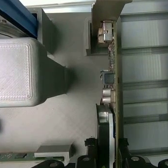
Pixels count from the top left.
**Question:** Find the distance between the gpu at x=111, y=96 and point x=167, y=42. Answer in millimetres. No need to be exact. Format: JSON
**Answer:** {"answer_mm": 116}

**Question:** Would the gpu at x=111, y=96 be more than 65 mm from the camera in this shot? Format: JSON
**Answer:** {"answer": true}

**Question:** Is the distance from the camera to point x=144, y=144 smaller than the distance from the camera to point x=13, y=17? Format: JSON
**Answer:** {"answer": false}

